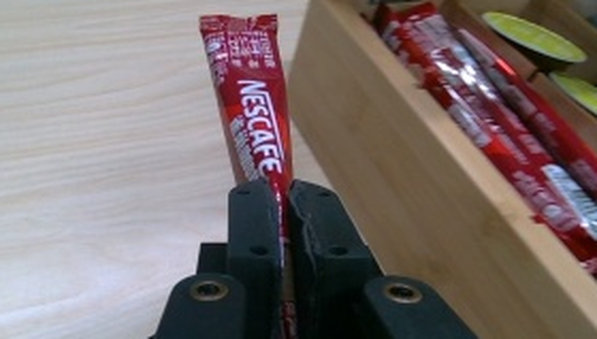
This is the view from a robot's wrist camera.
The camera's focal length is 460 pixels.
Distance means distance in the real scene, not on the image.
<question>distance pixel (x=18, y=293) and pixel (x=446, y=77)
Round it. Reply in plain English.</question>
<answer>approx 21cm</answer>
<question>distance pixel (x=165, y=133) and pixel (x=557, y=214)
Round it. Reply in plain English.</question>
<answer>approx 19cm</answer>
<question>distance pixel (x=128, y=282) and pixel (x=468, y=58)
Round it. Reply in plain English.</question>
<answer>approx 19cm</answer>
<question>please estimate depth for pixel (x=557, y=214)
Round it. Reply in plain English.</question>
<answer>I'd say 18cm.</answer>
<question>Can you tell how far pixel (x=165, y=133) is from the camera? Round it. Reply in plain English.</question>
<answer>25cm from the camera.</answer>
